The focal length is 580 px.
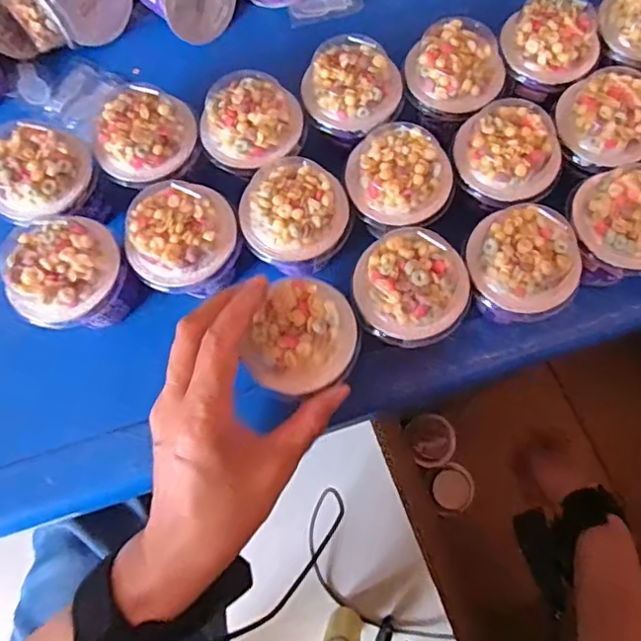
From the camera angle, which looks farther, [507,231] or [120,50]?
[120,50]

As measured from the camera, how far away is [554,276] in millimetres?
327

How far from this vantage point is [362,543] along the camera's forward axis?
0.838 metres

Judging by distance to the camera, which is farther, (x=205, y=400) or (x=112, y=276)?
(x=112, y=276)

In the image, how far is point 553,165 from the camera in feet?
1.167

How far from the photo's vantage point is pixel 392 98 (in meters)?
0.382

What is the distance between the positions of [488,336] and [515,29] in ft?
0.710

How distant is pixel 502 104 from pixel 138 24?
1.083 ft

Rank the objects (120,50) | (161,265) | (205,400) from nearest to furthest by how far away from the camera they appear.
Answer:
(205,400)
(161,265)
(120,50)

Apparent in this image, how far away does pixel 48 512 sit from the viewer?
0.406 metres

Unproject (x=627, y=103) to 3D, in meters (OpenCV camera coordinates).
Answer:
(0.199, -0.141, 0.349)

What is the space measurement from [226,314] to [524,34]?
279 millimetres

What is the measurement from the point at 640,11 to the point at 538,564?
0.449 meters

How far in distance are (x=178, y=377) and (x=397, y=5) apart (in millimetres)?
374

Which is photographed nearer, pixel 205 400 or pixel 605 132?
pixel 205 400

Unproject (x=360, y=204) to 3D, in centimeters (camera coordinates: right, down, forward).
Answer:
(2.7, -7.5, 36.6)

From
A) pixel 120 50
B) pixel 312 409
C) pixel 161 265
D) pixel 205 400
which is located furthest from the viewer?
pixel 120 50

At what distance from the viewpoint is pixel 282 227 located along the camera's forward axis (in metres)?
0.349

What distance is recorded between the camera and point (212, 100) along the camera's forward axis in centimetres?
37.9

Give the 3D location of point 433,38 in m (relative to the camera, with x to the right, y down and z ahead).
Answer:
(0.078, -0.194, 0.376)

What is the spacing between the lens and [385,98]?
0.379 m

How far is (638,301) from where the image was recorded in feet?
1.278
